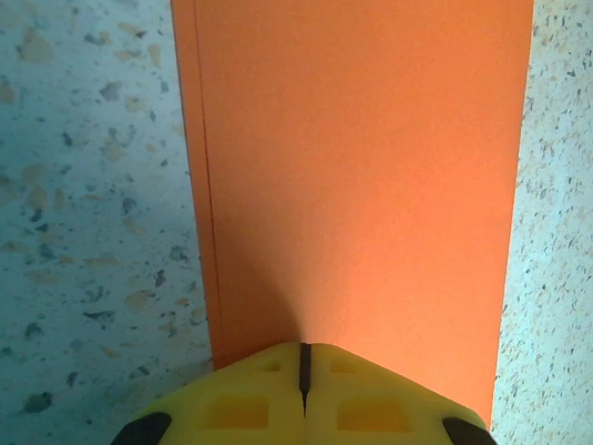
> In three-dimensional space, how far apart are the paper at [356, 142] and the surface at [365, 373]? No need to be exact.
0.04 metres
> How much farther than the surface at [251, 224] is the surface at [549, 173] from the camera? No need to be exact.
0.06 metres
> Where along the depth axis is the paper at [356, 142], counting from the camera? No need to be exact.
0.09 metres
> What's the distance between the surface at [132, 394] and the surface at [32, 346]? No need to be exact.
0.02 metres
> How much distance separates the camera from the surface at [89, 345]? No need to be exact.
0.07 metres
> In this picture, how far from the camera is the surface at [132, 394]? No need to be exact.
0.08 metres
